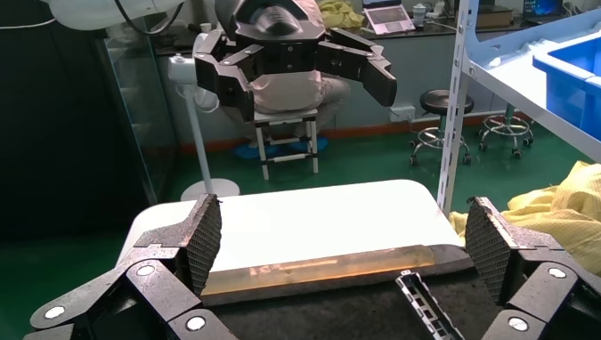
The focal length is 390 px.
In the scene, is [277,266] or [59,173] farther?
[59,173]

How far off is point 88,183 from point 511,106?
2.540 m

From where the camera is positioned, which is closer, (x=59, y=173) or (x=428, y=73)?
(x=59, y=173)

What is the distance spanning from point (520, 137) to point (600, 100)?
95.25 inches

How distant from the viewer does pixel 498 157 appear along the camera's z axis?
2.426 meters

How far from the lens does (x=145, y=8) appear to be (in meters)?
0.558

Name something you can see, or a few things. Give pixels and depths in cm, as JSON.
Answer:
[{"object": "black container", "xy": [326, 323], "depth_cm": 48.9}]

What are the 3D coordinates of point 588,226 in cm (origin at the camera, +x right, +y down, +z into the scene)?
(44.8, 8.8, 57.2)

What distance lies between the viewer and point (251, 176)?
241.4 cm

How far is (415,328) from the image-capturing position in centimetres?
47.6

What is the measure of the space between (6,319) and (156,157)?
94.8cm

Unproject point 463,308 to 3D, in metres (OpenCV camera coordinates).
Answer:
(0.219, 0.186, 0.500)

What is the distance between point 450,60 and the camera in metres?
2.582

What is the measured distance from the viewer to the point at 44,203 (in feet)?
6.037

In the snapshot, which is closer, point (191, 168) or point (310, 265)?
point (310, 265)

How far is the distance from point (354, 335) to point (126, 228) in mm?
1817

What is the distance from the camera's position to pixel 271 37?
323 mm

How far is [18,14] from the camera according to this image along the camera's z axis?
56.13 inches
